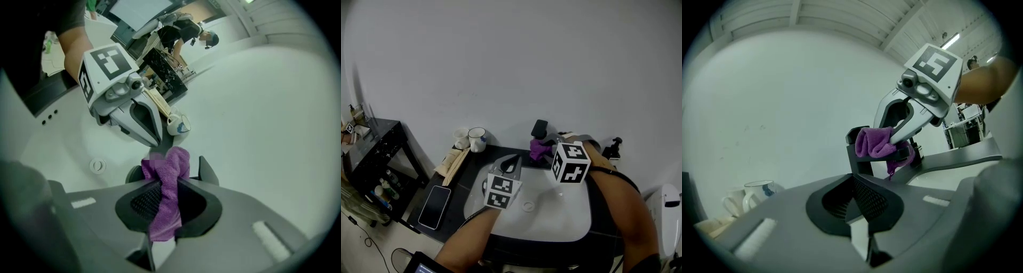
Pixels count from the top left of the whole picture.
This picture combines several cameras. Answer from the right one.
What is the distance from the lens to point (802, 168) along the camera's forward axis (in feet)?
0.631

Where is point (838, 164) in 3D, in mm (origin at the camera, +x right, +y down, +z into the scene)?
(-42, 89, 239)

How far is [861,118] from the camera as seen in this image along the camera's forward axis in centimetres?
32.8

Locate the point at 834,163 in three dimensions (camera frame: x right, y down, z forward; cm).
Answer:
(-5.4, 8.6, 23.4)

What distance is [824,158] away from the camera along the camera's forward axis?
0.744 feet

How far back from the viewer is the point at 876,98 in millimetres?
416

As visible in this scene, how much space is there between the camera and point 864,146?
0.458 ft

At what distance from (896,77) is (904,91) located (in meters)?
0.992

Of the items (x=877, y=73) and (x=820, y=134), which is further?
(x=877, y=73)

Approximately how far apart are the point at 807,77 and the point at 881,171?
1.662ft

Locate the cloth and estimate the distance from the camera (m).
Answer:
(875, 143), 0.128 m

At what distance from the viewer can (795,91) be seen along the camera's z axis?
0.797ft

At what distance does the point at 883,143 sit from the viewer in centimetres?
12.6

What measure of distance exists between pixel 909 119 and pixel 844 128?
20.8 cm

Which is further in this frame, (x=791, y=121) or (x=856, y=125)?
(x=856, y=125)

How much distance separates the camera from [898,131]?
0.122m

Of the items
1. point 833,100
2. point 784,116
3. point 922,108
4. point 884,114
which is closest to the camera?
point 922,108

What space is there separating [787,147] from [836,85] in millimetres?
320

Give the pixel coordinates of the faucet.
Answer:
(857, 155)
